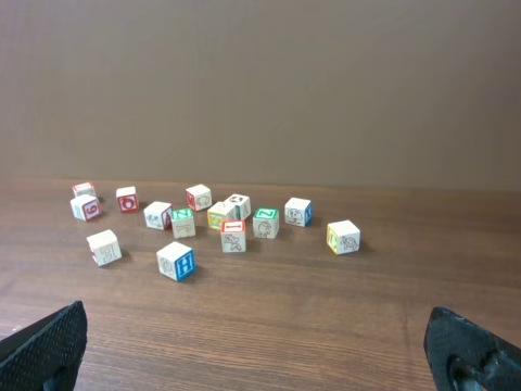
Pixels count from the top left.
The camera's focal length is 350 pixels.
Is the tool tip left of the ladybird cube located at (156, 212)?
no
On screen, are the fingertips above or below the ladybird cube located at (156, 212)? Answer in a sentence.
In the picture, the fingertips are below the ladybird cube located at (156, 212).
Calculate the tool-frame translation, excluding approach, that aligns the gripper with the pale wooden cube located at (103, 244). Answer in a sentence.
Shift 0.192 metres to the left and 0.167 metres down.
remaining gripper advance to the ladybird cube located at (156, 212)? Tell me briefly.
Around 0.378 metres forward.
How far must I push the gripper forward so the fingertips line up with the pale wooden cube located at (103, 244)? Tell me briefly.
The pale wooden cube located at (103, 244): 0.298 metres.
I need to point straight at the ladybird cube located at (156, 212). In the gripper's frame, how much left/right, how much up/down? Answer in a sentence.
Aligning the claw with the ladybird cube located at (156, 212) in gripper coordinates takes 0.146 metres to the left and 0.163 metres down.
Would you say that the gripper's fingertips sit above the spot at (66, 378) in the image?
Yes.
